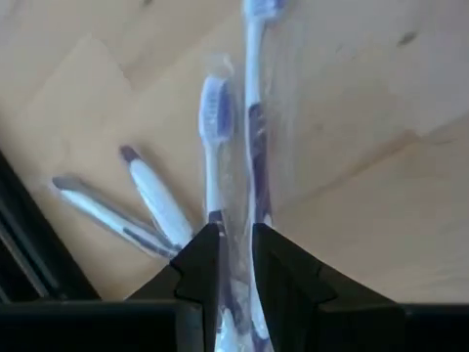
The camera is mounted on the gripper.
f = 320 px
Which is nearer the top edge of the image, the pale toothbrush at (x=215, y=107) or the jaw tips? the pale toothbrush at (x=215, y=107)
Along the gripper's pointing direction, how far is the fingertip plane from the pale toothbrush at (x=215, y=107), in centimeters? approximately 5.4 centimeters
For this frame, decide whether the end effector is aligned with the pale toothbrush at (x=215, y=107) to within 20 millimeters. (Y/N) N
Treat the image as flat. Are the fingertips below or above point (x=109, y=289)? above
